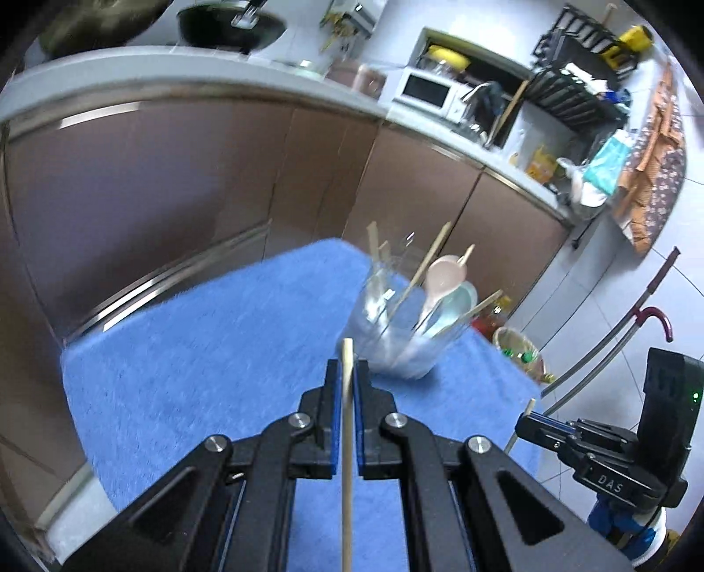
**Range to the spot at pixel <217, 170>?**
~41.5 cm

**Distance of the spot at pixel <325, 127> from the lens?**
~63.9 cm

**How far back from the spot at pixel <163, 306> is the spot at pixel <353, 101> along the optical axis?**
~33.8 cm

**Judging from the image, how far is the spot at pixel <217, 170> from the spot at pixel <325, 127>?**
~36.9 cm

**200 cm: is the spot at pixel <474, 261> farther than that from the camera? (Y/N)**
N

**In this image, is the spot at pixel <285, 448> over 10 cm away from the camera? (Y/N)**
N

